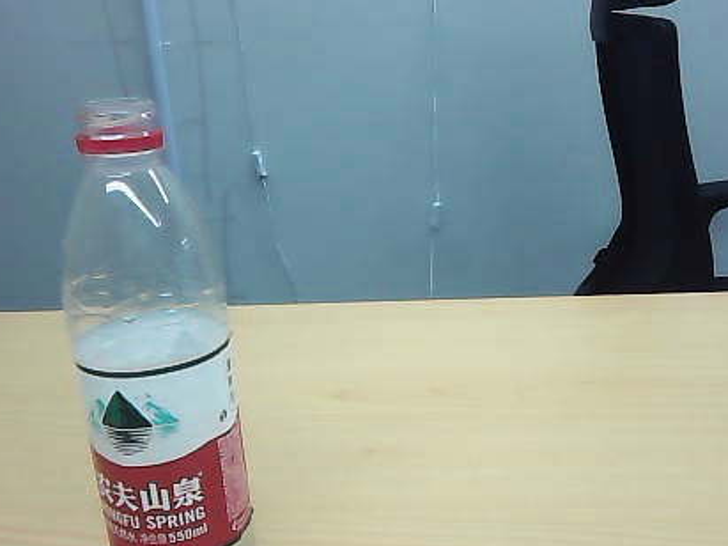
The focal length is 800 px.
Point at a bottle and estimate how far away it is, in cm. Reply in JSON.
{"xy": [158, 383], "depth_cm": 30.9}
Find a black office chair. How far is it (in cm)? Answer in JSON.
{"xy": [681, 171], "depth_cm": 120.5}
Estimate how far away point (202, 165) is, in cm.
189.7
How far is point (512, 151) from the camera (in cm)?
185.1
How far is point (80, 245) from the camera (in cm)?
30.2
